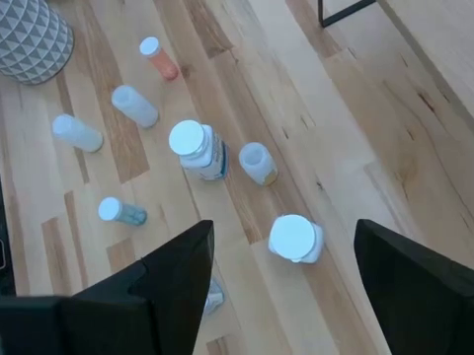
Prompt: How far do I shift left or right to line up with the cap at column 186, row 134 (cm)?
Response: Left by 8.6 centimetres.

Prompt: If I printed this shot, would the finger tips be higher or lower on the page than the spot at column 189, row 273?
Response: Higher.

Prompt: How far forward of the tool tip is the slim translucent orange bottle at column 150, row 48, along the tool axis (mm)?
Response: 343 millimetres.

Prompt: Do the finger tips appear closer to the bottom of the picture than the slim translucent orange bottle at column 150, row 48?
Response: Yes.

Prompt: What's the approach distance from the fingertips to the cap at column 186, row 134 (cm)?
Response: 23.2 centimetres.

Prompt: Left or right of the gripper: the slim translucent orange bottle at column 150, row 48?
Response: Left.

